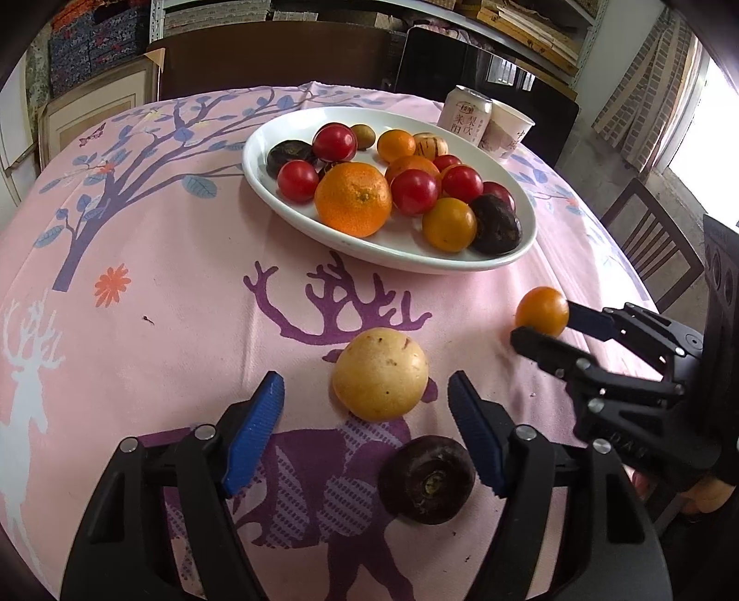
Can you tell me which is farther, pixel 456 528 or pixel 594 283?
pixel 594 283

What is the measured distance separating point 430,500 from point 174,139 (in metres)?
0.40

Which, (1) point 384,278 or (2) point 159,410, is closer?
(2) point 159,410

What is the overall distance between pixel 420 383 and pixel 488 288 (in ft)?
0.37

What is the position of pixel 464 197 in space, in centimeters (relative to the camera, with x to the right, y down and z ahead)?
(7.0, -7.6, 18.4)

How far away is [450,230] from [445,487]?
146mm

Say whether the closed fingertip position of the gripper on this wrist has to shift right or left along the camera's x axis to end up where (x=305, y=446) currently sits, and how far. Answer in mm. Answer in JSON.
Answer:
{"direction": "left", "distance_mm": 27}

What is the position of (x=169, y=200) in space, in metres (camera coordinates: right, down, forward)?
(-0.158, -0.083, 0.177)

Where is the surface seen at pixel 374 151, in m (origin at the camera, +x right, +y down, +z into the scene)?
(0.009, -0.157, 0.263)

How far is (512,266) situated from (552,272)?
0.05m

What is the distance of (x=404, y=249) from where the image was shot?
18.5 centimetres

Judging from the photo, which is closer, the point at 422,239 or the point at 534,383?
the point at 534,383

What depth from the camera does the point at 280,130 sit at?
22.1 centimetres

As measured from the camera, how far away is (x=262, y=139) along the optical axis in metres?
0.20

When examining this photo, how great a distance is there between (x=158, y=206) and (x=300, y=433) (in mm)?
199

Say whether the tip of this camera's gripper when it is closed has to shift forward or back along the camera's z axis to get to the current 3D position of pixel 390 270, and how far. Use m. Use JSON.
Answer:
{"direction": "forward", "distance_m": 0.052}

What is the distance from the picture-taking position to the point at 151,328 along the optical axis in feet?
0.41

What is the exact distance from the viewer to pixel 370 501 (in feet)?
0.35

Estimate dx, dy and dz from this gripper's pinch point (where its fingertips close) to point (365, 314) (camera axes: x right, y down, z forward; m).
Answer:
(0.000, -0.029, 0.029)

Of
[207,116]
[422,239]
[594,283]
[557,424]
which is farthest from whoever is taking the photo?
[207,116]

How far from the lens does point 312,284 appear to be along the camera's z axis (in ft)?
0.53

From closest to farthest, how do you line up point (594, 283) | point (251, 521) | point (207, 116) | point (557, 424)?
point (251, 521)
point (557, 424)
point (594, 283)
point (207, 116)

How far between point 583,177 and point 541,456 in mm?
1656

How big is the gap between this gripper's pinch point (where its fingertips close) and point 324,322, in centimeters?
3.9

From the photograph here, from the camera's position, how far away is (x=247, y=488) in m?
0.10

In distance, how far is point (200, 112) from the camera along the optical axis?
282 millimetres

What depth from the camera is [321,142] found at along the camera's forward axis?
0.639 feet
